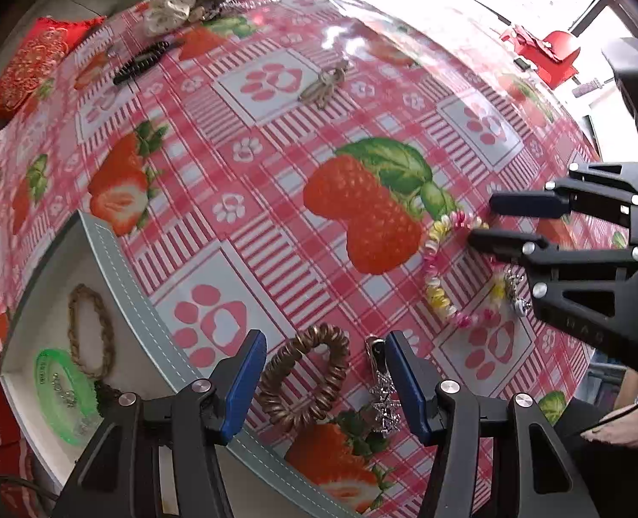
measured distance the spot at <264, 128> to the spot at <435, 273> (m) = 0.141
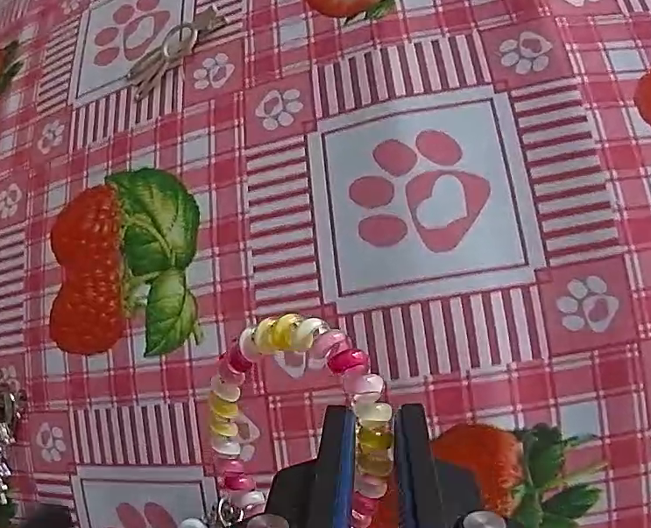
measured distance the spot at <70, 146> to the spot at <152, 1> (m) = 0.085
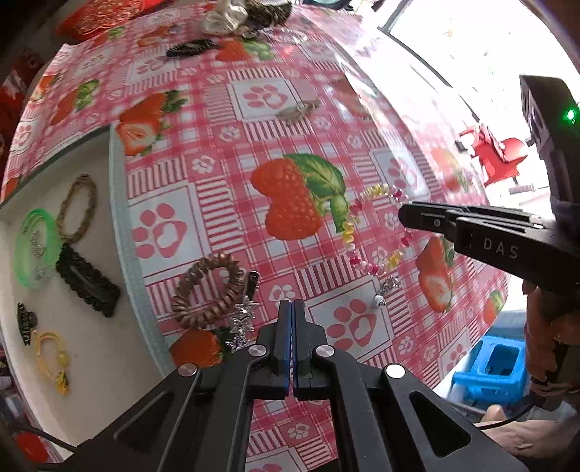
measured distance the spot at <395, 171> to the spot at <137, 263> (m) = 0.266
